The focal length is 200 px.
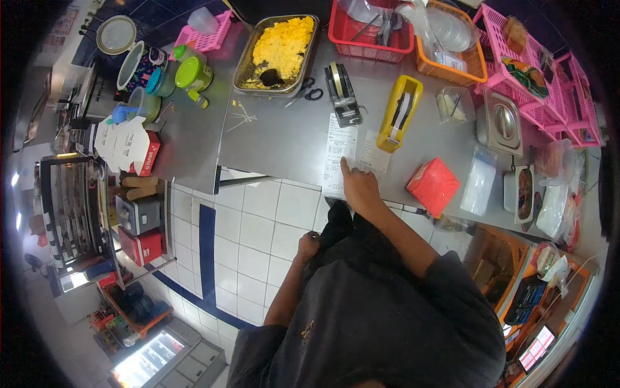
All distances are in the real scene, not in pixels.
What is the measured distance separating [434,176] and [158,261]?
2947 mm

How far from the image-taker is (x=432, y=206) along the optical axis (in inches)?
15.13

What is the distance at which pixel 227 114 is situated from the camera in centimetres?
57.6

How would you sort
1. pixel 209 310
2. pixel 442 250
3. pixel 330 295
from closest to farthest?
pixel 330 295 → pixel 442 250 → pixel 209 310

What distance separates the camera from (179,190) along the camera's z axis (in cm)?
167.2

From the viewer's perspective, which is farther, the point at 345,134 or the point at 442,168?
the point at 345,134

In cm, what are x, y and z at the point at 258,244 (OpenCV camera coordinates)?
(-42.6, 42.3, 154.4)

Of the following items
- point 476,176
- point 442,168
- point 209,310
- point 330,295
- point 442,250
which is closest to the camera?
point 330,295

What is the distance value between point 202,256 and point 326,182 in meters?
1.76

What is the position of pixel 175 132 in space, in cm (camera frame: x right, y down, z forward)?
(-53.8, -24.0, 62.9)

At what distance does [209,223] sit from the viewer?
162.9 centimetres

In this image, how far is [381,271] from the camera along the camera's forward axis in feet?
1.21

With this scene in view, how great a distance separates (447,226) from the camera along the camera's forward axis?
896 millimetres

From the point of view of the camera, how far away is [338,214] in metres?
1.07

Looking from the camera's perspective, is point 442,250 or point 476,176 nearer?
point 476,176

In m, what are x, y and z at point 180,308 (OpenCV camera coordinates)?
(-1.803, 1.595, 1.961)

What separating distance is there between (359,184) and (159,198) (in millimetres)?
2006

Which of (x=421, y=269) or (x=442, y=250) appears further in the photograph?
(x=442, y=250)

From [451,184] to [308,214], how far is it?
1137 mm

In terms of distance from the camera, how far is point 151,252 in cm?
149.5

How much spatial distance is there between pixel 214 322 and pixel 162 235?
46.51 inches

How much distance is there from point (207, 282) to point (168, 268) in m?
0.67

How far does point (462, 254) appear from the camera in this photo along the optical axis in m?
1.18
